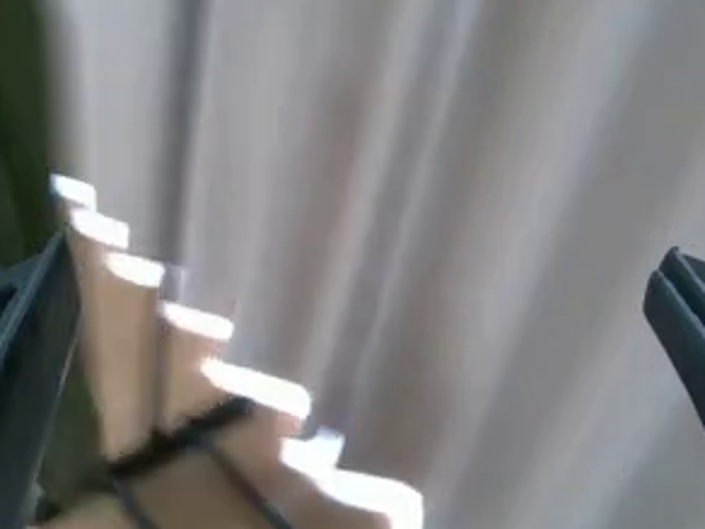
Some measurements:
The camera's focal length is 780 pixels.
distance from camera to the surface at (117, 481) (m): 1.078
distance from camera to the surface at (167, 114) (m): 1.066
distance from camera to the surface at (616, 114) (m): 0.738
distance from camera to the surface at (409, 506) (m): 1.120
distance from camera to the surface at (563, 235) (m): 0.804
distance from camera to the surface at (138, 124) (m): 1.191
